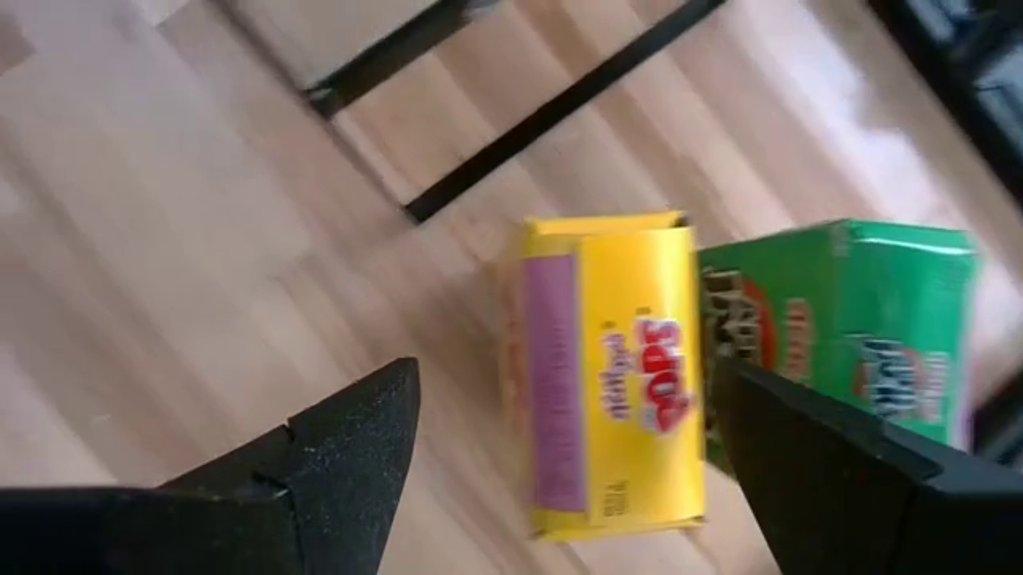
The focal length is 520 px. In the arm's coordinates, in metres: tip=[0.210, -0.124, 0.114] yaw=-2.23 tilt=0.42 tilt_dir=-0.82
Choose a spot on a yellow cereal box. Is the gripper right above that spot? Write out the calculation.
Yellow cereal box: pixel (616, 376)
Going straight down, the gripper lands at: (563, 370)
Gap right in the image ≈ 0.013 m
Gap up in the image ≈ -0.002 m
Image right, in the arm's axes = (cos(yaw), sin(yaw)) = (cos(-2.23), sin(-2.23)) = (-0.612, -0.790)
Image up, in the arm's axes = (-sin(yaw), cos(yaw)) = (0.790, -0.612)
Move = gap right × image right + gap up × image up = 0.013 × (-0.612, -0.790) + (-0.002) × (0.790, -0.612) = (-0.010, -0.009) m
Target = tip + move = (0.210, -0.124) + (-0.010, -0.009) = (0.200, -0.133) m
Length of the move = √((-0.010)² + (-0.009)²) = 0.013 m
Lined up (within 0.02 m)? 0.013 < 0.02, so yes
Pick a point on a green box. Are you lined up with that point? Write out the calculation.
Green box: pixel (854, 320)
Going straight down, the gripper lands at: (563, 370)
Gap right in the image ≈ 0.066 m
Gap up in the image ≈ 0.012 m
Image right, in the arm's axes = (cos(yaw), sin(yaw)) = (cos(-2.23), sin(-2.23)) = (-0.612, -0.790)
Image up, in the arm's axes = (-sin(yaw), cos(yaw)) = (0.790, -0.612)
Move = gap right × image right + gap up × image up = 0.066 × (-0.612, -0.790) + 0.012 × (0.790, -0.612) = (-0.031, -0.059) m
Target = tip + move = (0.210, -0.124) + (-0.031, -0.059) = (0.179, -0.183) m
Length of the move = √((-0.031)² + (-0.059)²) = 0.067 m
Lined up (within 0.02 m)? 0.067 ≥ 0.02, so no
